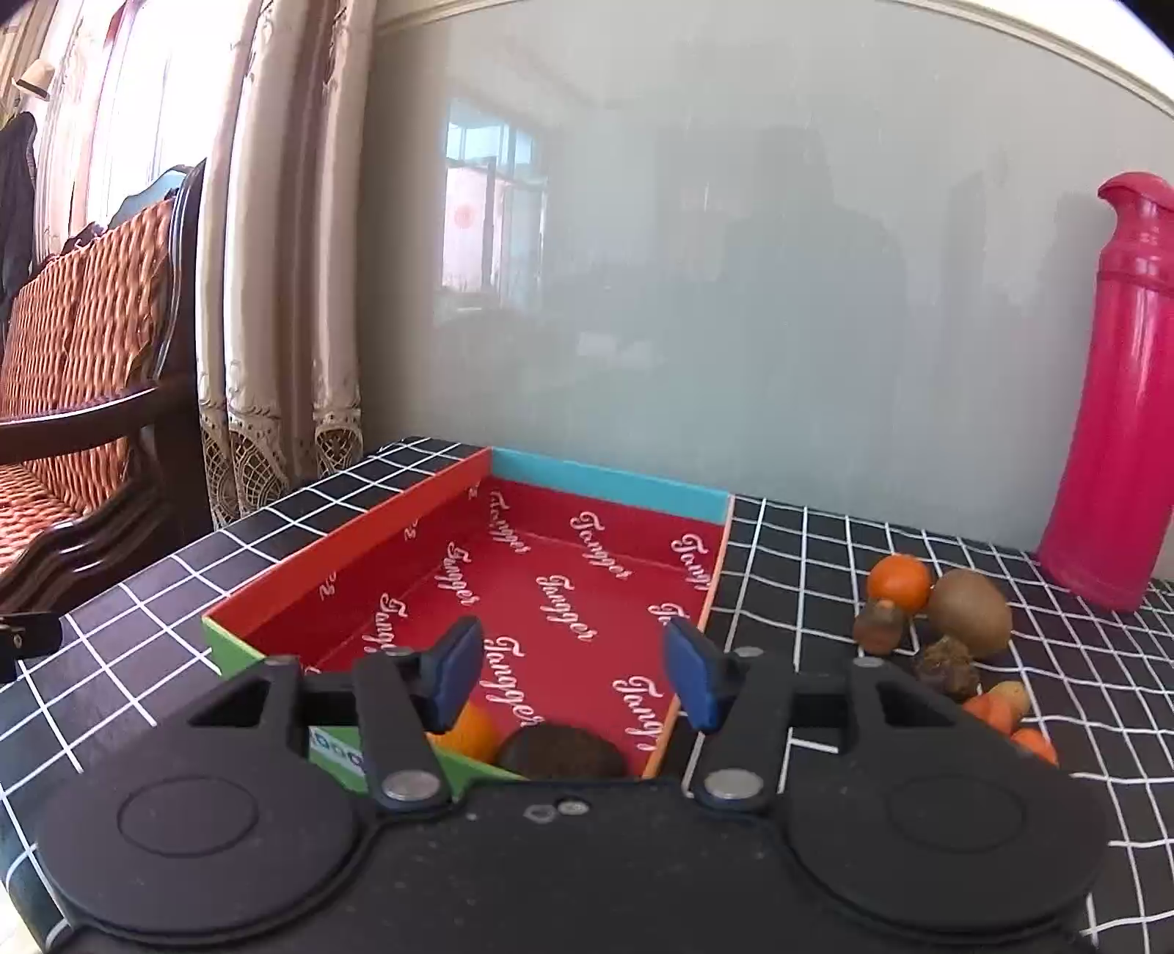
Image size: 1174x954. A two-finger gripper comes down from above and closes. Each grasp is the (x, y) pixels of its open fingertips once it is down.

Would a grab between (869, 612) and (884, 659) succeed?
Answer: No

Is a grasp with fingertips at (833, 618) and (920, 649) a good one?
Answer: Yes

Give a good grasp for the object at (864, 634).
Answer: [[839, 616], [915, 650]]

